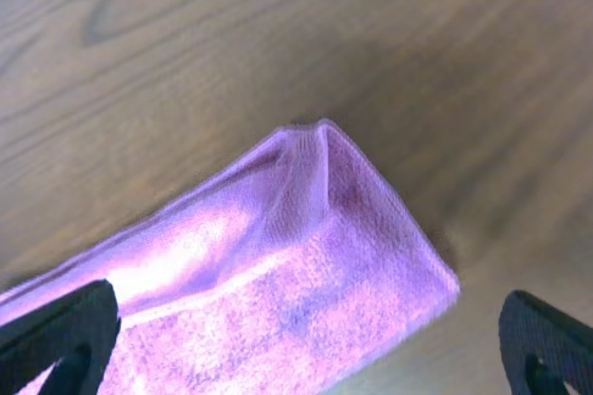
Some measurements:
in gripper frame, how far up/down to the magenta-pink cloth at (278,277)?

down by 5.5 cm

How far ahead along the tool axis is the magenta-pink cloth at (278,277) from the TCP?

8.3 cm

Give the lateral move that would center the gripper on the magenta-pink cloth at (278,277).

left by 1.4 cm

